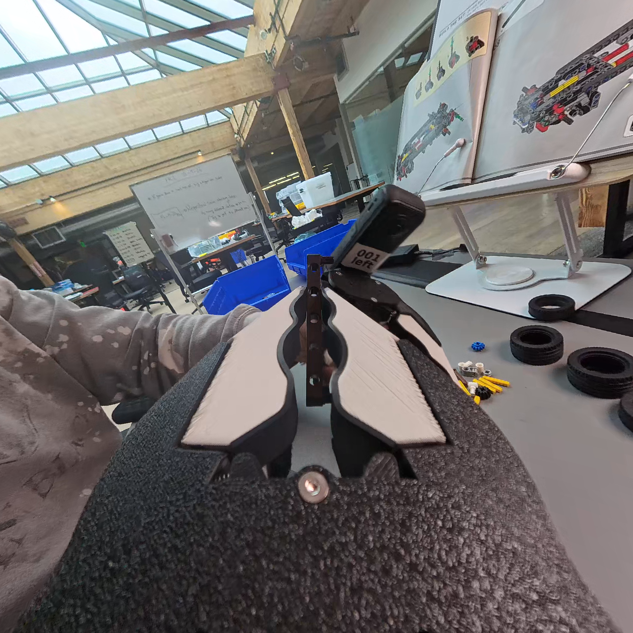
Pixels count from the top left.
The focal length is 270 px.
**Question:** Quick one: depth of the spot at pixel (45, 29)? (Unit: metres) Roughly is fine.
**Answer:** 5.0 m.

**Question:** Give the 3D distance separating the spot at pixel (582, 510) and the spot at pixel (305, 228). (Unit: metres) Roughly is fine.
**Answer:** 2.9 m.

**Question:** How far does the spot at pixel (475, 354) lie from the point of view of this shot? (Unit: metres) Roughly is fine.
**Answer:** 0.3 m.

